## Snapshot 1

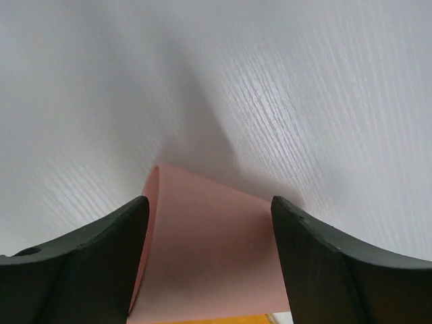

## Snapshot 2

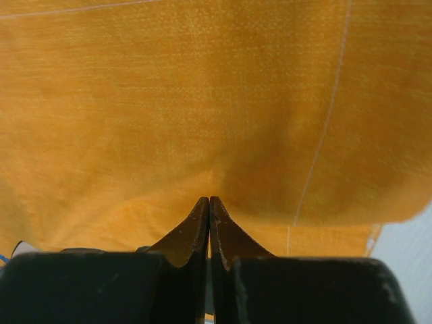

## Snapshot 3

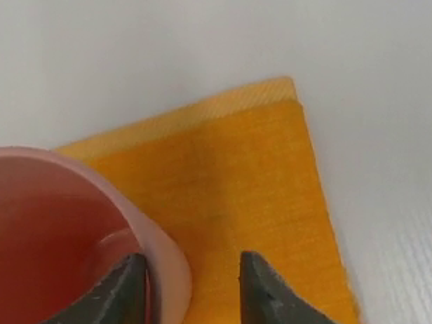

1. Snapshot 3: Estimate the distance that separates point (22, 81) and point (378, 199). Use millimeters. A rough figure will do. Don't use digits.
one hundred ninety-five millimetres
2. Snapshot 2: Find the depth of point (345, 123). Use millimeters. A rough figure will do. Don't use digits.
one hundred ten millimetres
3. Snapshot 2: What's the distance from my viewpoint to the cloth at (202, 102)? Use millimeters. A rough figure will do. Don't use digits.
one hundred twenty-one millimetres
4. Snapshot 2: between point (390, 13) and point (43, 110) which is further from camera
point (43, 110)
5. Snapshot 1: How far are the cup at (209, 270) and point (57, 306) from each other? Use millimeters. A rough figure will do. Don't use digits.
seventy-five millimetres
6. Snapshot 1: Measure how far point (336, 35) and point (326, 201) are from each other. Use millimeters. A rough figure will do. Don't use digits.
one hundred nineteen millimetres
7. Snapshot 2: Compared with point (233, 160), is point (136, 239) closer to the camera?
no
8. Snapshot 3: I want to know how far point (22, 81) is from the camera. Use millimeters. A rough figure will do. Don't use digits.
two hundred ninety-nine millimetres
